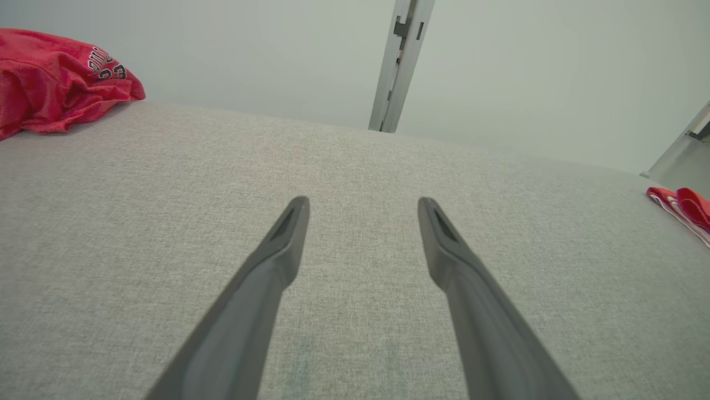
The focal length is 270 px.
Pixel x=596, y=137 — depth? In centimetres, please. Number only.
79.9
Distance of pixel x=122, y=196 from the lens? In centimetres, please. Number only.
20.9
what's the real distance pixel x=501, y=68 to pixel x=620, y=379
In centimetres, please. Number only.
67.1
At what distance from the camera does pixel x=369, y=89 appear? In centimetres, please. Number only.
65.1
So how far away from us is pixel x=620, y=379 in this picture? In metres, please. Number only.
0.165
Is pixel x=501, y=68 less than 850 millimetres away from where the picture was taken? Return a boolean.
True
